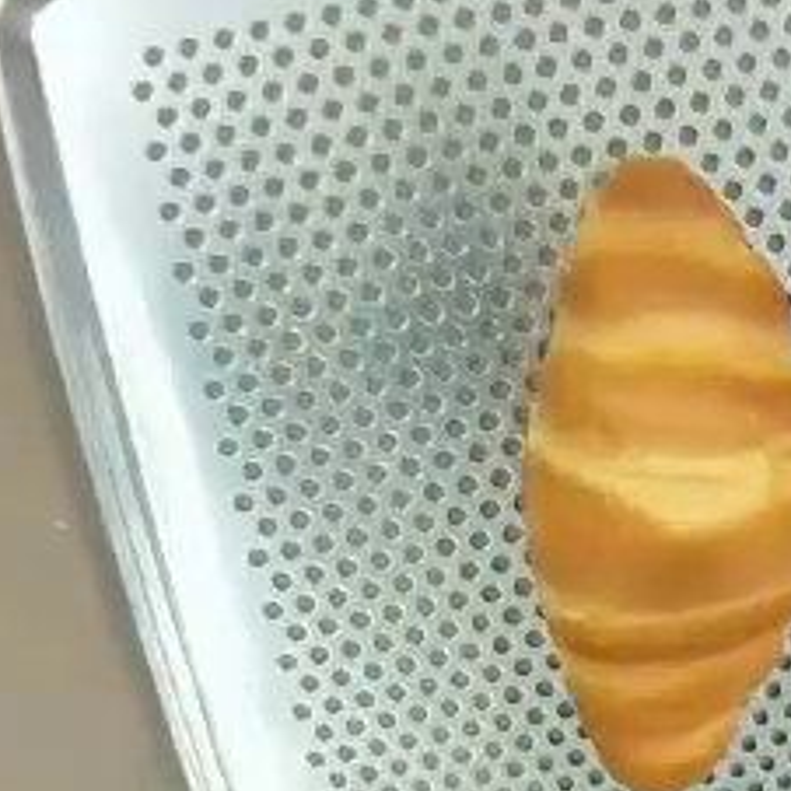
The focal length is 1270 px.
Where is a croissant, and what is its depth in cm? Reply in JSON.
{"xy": [680, 477], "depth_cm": 24.8}
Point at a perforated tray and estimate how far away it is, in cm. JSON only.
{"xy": [316, 120], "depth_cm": 26.9}
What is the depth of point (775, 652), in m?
0.28
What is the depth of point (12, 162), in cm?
25.5
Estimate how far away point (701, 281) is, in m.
0.25
